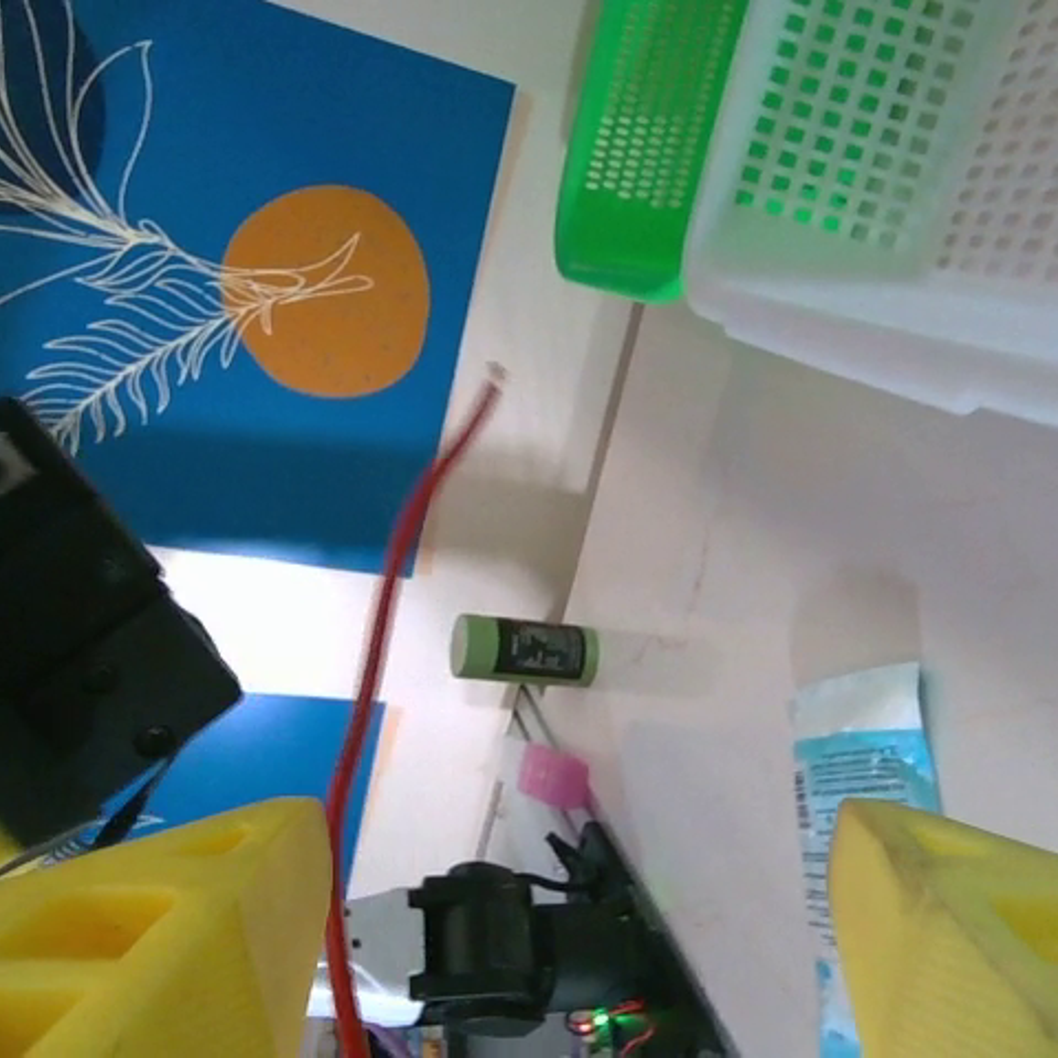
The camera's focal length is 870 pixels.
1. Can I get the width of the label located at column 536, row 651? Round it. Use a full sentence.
Measured across, the label located at column 536, row 651 comes to 4 centimeters.
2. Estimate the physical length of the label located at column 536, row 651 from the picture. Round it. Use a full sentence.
The maximum extent of the label located at column 536, row 651 is roughly 7 centimeters.
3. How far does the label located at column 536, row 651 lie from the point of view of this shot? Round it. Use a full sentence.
The z-distance from the camera to the label located at column 536, row 651 is 66 centimeters.
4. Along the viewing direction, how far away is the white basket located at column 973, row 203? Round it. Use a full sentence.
The white basket located at column 973, row 203 is at a depth of 37 centimeters.
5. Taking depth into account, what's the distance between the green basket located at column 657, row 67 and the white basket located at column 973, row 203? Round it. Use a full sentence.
The distance separating the green basket located at column 657, row 67 and the white basket located at column 973, row 203 is roughly 30 centimeters.
